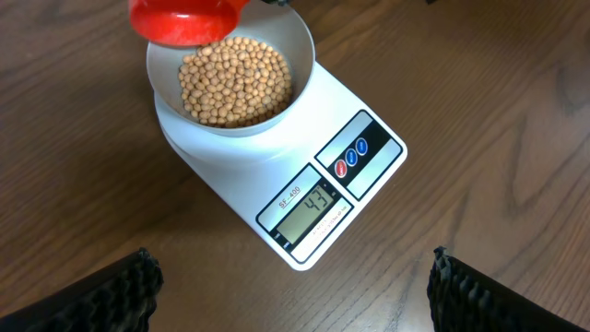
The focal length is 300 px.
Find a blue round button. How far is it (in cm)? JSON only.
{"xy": [361, 143], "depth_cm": 27.3}
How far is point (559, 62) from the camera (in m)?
0.341
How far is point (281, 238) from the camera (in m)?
0.245
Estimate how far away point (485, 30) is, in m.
0.345
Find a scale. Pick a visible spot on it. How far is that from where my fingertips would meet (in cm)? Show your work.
Where the fingertips would meet: pixel (295, 272), depth ≈ 9.5 cm
Scale: pixel (298, 174), depth ≈ 25.8 cm
Ahead = object depth − fingertip depth = 25.8 − 9.5 = 16.3 cm
Right of the fingertips ≈ 0.1 cm
Down from the fingertips ≈ -2.6 cm
Distance = √(ahead² + right² + down²) = √(16.3² + 0.1² + (-2.6)²) = 16.5 cm
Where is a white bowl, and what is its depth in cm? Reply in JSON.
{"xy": [271, 23], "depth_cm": 24.7}
